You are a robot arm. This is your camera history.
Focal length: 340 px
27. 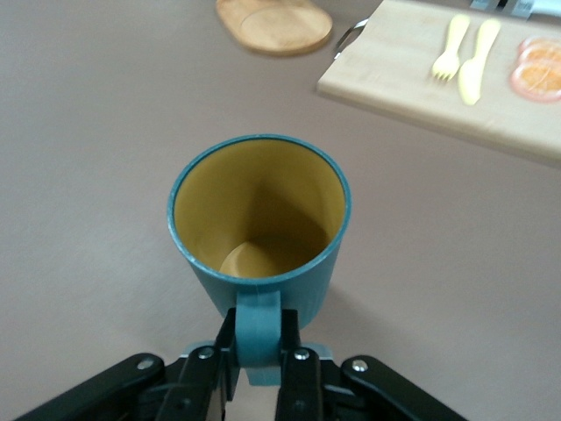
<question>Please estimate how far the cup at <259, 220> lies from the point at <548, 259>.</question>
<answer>approx. 231 mm</answer>
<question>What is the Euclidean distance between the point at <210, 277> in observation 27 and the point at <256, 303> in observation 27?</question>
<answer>approx. 21 mm</answer>
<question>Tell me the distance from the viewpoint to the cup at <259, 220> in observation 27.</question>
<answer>approx. 216 mm</answer>
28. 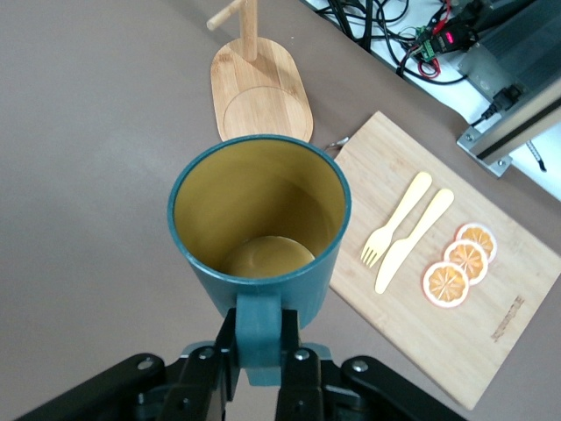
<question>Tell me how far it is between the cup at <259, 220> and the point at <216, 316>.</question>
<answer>approx. 253 mm</answer>
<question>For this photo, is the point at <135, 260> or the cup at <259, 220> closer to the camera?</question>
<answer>the cup at <259, 220></answer>
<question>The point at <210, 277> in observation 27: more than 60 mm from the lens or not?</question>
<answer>yes</answer>
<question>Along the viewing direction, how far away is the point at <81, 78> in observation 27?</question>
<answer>approx. 432 mm</answer>
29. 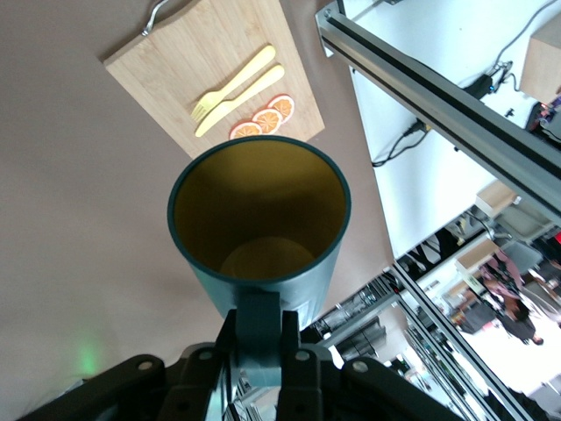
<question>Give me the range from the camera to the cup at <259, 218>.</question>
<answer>approx. 198 mm</answer>
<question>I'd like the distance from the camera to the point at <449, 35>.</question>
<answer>approx. 703 mm</answer>
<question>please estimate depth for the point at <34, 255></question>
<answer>approx. 573 mm</answer>
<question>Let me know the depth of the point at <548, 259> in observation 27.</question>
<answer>approx. 264 mm</answer>
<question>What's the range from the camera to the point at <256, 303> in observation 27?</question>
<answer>approx. 134 mm</answer>
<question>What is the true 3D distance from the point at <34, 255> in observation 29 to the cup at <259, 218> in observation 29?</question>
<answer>approx. 559 mm</answer>
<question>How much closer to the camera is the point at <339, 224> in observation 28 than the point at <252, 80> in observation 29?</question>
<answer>370 mm</answer>
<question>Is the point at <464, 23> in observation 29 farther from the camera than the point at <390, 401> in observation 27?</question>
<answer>yes</answer>
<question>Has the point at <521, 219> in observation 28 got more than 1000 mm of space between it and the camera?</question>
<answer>no</answer>
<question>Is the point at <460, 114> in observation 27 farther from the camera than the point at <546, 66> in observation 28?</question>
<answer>no</answer>
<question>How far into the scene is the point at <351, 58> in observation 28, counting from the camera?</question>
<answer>approx. 542 mm</answer>
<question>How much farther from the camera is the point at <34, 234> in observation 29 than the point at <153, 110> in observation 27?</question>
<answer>155 mm</answer>
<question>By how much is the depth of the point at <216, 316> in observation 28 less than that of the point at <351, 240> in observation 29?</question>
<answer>734 mm</answer>
